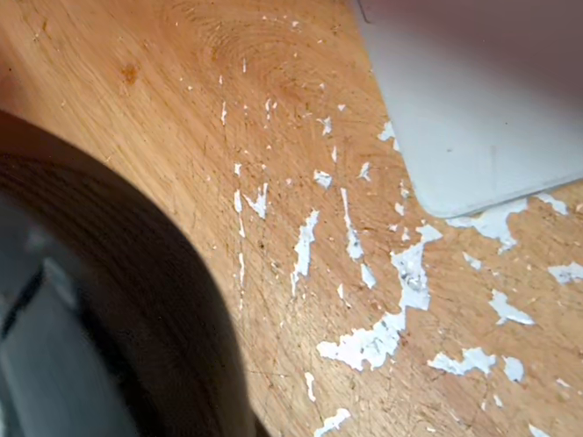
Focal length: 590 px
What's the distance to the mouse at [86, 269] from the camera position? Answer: 6.6 cm
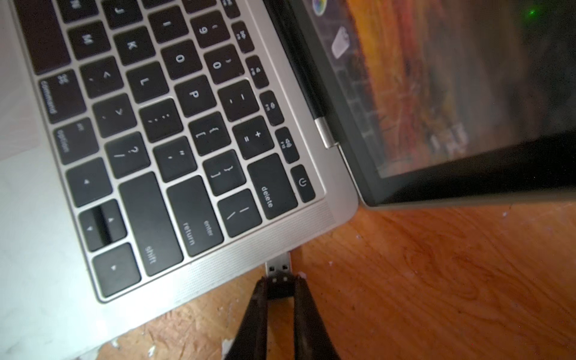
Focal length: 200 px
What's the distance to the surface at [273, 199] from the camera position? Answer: 9.5 cm
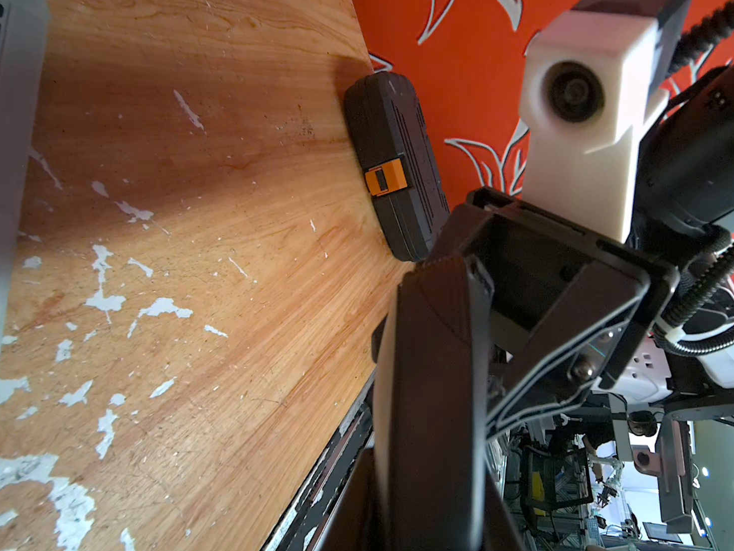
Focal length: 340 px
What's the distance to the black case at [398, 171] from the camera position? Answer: 45.1 cm
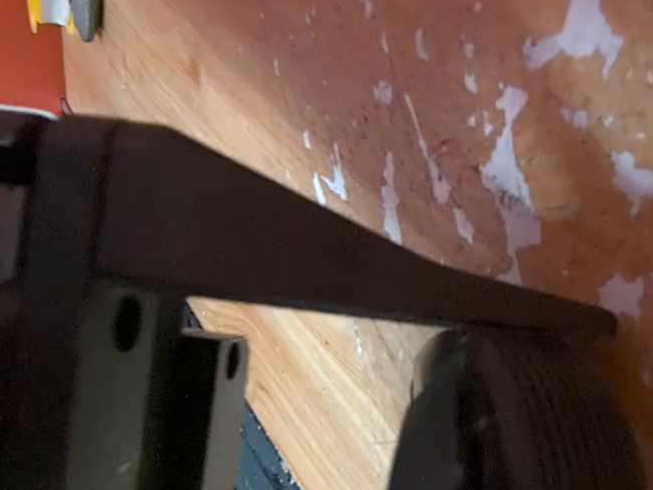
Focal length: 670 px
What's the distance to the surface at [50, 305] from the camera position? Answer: 9.7 cm
